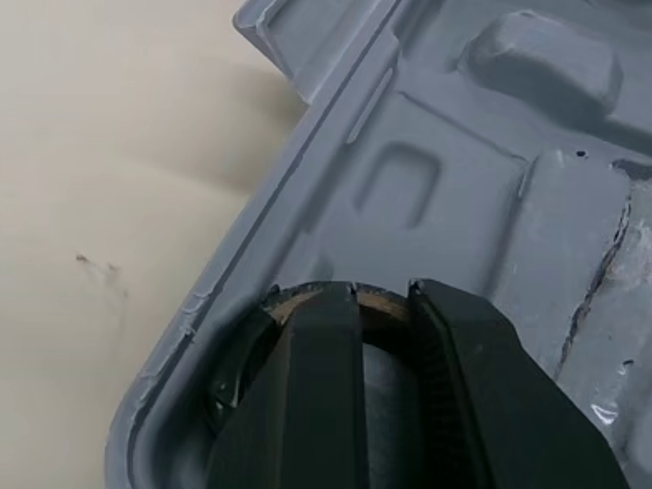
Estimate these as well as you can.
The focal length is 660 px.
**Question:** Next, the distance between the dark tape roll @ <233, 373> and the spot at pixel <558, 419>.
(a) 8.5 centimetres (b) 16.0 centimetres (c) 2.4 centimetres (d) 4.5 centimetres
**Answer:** (d) 4.5 centimetres

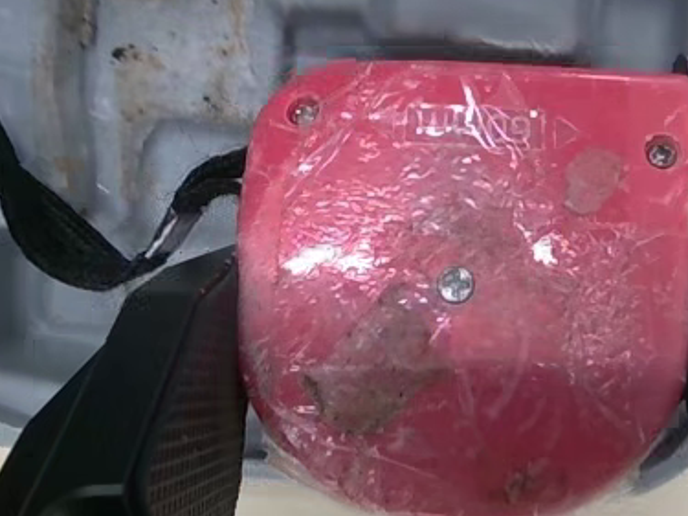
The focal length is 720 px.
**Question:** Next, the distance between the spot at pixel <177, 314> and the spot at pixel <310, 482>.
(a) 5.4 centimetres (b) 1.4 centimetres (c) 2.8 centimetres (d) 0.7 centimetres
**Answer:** (c) 2.8 centimetres

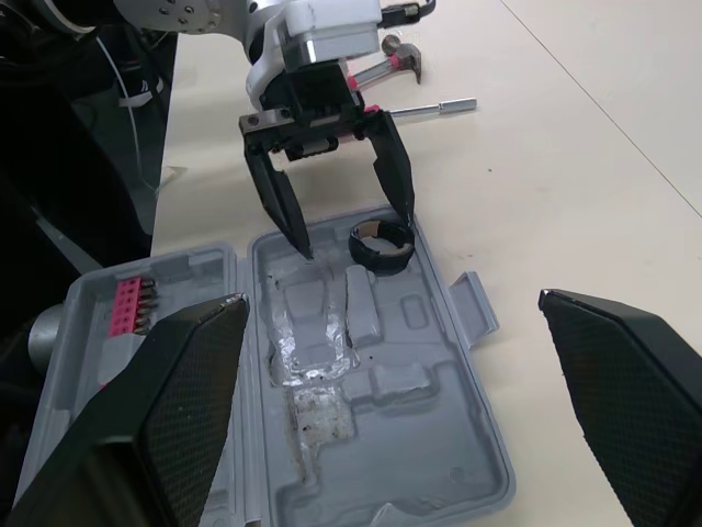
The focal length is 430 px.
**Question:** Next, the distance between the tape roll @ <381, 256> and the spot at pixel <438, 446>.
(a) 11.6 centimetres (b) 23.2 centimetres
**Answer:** (a) 11.6 centimetres

